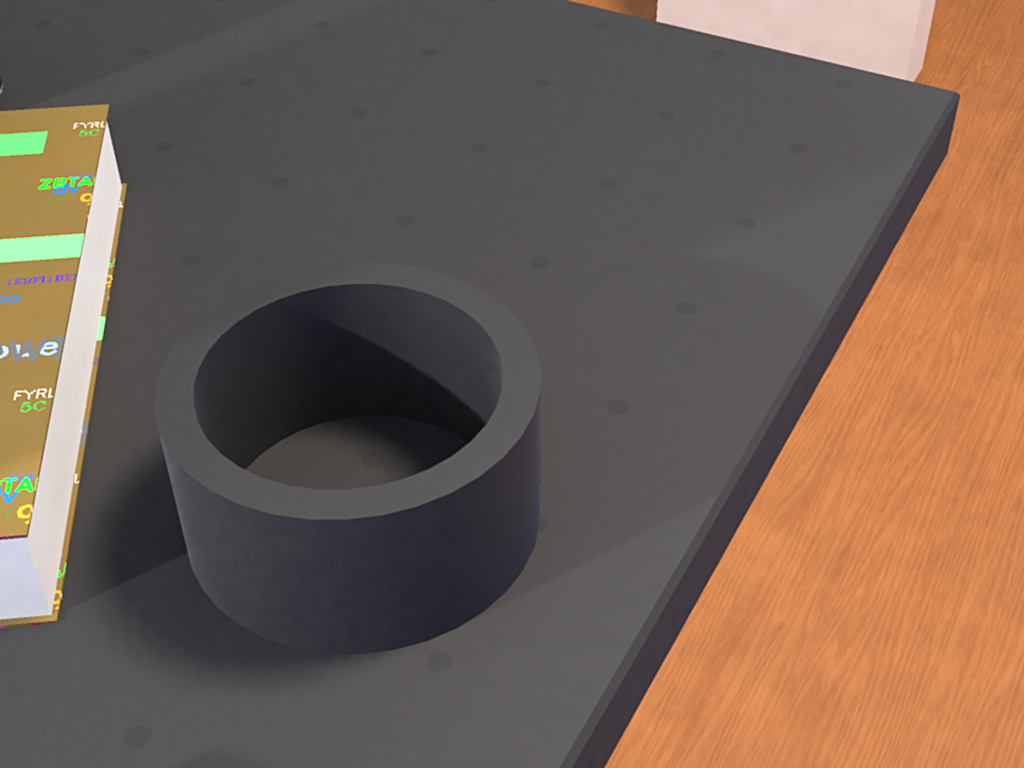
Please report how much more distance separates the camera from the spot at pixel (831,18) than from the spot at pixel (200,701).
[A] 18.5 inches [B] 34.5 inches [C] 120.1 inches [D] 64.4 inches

[D]

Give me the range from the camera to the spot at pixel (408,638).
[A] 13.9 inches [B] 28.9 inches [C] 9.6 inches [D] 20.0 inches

[A]

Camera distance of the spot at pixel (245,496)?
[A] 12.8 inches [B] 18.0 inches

[A]

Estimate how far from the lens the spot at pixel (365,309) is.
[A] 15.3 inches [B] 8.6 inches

[A]

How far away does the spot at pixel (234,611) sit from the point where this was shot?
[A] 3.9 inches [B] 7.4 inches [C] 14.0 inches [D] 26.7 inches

[C]

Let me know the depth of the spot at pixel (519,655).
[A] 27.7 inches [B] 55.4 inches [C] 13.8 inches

[C]

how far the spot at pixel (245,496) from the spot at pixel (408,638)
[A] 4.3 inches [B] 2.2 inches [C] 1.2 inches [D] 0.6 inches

[B]

